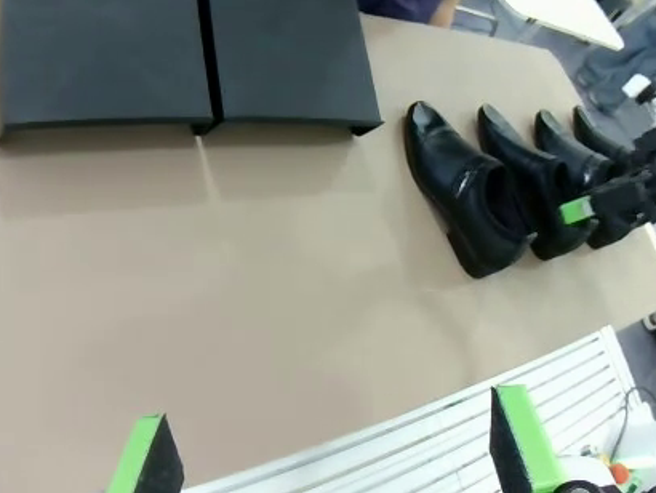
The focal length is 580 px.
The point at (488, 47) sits 41.5 inches from the camera.
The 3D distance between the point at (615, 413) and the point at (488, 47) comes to 29.5 inches.
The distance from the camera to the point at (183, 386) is 20.2 inches.
